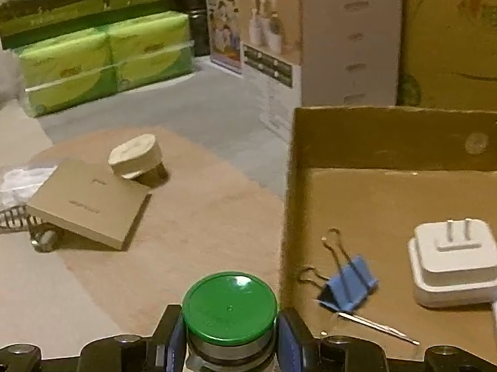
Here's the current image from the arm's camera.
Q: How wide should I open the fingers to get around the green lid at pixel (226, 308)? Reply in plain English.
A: About 0.025 metres, judging by the image.
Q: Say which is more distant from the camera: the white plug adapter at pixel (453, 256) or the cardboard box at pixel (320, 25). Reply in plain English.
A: The cardboard box is the farther one.
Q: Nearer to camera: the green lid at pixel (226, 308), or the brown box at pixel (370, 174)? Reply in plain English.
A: Pretty sure it's the green lid.
